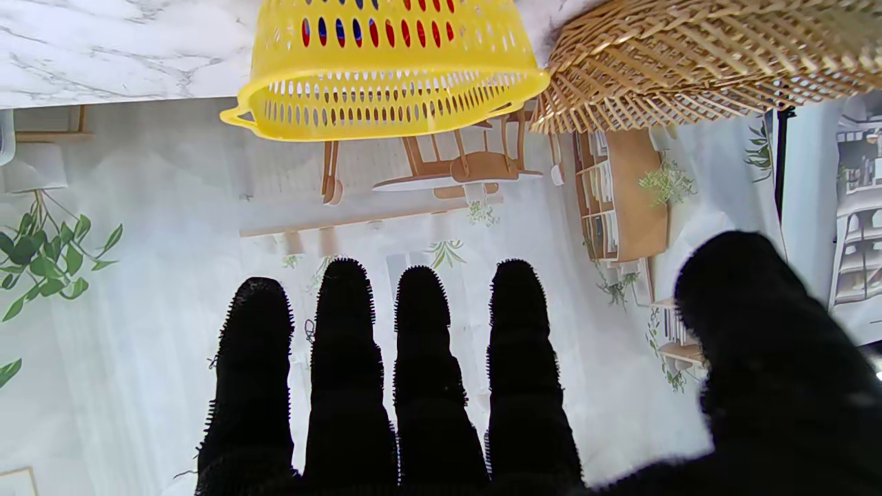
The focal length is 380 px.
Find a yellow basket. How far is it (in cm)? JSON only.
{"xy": [375, 67], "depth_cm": 15.4}
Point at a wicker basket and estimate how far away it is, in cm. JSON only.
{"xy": [663, 63], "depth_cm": 23.8}
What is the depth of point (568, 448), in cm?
9.2
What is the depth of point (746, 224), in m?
1.129
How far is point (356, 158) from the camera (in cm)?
67.6
